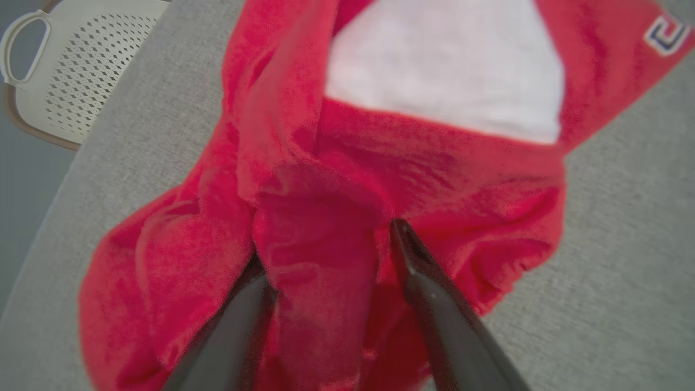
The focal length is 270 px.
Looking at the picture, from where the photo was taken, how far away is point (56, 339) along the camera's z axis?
117mm

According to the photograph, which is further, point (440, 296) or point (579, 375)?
point (579, 375)

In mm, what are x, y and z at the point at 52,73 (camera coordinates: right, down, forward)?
(-491, -226, 413)

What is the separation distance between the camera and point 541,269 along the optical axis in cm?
10.8

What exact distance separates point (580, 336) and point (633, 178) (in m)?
0.075

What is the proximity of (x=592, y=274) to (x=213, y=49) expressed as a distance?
0.670 ft

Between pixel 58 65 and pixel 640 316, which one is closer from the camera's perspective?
pixel 640 316

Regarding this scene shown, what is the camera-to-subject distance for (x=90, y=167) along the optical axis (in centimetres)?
13.0

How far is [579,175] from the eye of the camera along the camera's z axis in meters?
0.114

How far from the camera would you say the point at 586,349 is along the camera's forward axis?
105mm

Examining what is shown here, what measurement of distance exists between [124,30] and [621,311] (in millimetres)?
703

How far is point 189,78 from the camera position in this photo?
0.131m

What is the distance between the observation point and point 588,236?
11.0 centimetres

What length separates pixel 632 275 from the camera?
108 mm

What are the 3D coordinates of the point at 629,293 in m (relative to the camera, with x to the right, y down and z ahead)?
(0.121, 0.037, 0.107)

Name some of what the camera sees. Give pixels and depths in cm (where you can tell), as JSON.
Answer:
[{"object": "garment", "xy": [434, 174]}, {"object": "white perforated basket", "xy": [81, 65], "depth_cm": 44.8}]

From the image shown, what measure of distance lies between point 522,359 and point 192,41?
0.700ft

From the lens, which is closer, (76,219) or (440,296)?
(440,296)
